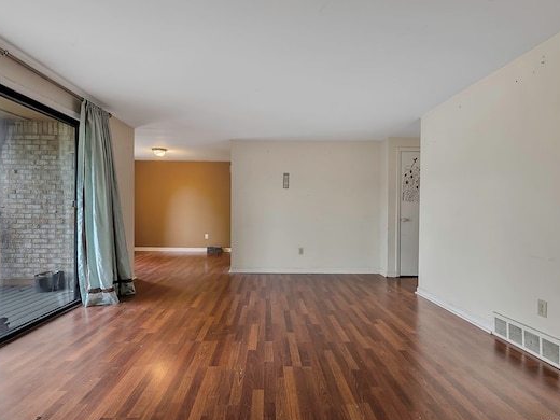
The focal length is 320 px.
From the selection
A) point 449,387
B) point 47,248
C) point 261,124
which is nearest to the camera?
point 449,387

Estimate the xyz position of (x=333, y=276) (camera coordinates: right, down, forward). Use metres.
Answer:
(0.90, 1.14, 5.47)

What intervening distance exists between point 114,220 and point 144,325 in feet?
5.18

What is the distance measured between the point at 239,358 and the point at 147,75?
2538mm

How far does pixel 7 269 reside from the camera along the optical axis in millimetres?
2947

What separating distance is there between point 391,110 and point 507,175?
1.57m

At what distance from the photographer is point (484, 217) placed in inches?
121

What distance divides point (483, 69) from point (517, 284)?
185cm

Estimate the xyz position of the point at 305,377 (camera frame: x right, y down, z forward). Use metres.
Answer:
(0.16, 1.10, 2.08)

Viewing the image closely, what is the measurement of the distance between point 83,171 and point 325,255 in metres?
3.96

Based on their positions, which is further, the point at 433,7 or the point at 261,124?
the point at 261,124

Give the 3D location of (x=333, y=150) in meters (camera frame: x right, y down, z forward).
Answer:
(0.94, -1.07, 5.69)

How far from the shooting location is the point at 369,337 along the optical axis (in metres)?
2.78

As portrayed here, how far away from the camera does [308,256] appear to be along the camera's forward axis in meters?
5.66

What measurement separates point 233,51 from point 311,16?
2.25ft

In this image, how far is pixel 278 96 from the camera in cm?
340

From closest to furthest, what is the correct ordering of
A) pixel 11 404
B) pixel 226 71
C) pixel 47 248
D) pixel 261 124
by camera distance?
pixel 11 404
pixel 226 71
pixel 47 248
pixel 261 124

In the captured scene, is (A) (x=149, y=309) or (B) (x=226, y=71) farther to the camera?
(A) (x=149, y=309)

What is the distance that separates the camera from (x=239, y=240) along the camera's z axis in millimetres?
5555

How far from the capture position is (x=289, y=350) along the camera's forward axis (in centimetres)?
248

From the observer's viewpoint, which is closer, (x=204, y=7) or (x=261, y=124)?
(x=204, y=7)

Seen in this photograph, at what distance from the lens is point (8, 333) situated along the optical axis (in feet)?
8.40

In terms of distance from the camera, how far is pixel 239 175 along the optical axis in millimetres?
5555
